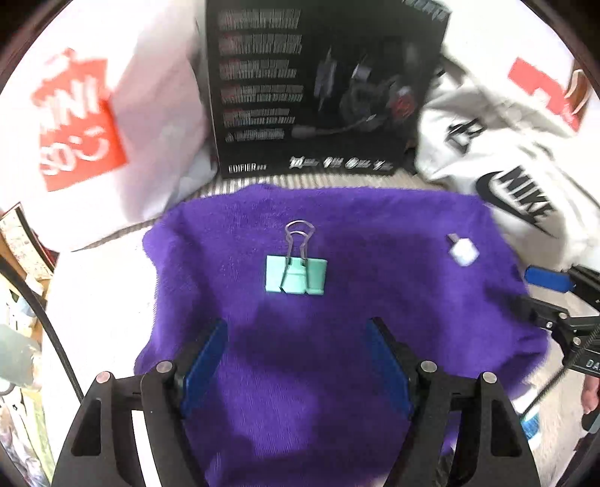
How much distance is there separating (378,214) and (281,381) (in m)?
0.160

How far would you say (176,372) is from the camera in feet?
0.223

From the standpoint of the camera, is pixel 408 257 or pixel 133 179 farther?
pixel 408 257

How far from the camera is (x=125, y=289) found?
0.527ft

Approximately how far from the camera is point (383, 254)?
0.191 metres

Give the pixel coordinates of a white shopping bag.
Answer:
(93, 124)

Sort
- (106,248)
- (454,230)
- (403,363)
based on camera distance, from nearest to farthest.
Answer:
(403,363)
(106,248)
(454,230)

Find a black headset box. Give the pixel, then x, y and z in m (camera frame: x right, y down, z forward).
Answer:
(322, 86), at (0.022, -0.148, 0.155)

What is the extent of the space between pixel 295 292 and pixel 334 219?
0.072 meters

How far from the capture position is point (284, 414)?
0.124 m

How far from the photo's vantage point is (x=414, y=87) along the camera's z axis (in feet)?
0.505

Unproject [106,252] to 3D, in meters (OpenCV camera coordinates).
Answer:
(-0.193, -0.008, 0.175)

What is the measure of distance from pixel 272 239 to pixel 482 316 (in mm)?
214

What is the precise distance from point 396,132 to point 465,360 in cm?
23.4

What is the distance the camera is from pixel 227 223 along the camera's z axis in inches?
6.79

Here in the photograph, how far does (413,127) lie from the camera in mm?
198

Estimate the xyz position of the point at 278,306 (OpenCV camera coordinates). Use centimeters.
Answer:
(-1.3, 3.3, 16.0)

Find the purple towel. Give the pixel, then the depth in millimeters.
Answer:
(337,337), 153 millimeters

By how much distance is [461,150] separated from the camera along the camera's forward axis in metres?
0.192

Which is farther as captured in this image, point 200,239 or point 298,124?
point 298,124
